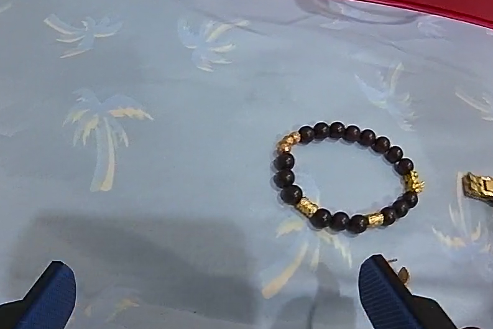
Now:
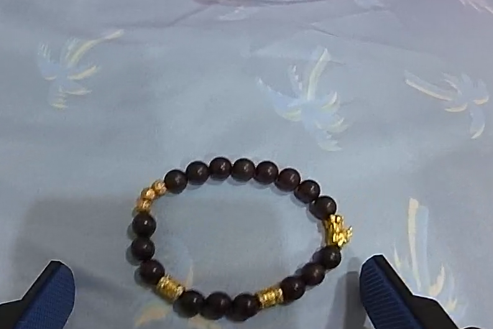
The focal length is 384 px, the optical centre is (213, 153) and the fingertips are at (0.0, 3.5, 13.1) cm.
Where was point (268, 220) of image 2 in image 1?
[369, 170]
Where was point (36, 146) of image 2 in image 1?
[187, 96]
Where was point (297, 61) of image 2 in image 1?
[381, 67]
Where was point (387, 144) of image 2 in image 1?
[443, 133]
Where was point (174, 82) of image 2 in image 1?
[296, 67]
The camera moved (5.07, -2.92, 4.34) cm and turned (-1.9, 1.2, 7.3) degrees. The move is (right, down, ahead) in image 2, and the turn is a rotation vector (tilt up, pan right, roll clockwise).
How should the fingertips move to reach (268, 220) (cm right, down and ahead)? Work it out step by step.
Match in image 1: (369, 170)
Lens distortion: too large to triangulate
Depth ≈ 12.8 cm
Right of the camera = (x - centre x) · depth / focal length = (268 - 213) · 12.8 / 384 = 1.8 cm
Down from the camera = (y - centre y) · depth / focal length = (220 - 153) · 12.8 / 384 = 2.2 cm
From the fingertips = (right, down, depth) - fingertips = (1.8, 2.2, 12.8) - (0.0, 3.5, 13.1) = (1.8, -1.3, -0.3) cm
Would the fingertips close on that exact spot? maybe
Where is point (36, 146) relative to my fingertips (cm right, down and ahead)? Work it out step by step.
Match in image 1: (187, 96)
Lens distortion: too large to triangulate
Depth ≈ 14.3 cm
Right of the camera ≈ -7.2 cm
Down from the camera ≈ -0.3 cm
From the fingertips = (right, down, depth) - fingertips = (-7.2, -0.3, 14.3) - (0.0, 3.5, 13.1) = (-7.2, -3.8, 1.2) cm
Would the fingertips close on that exact spot? no
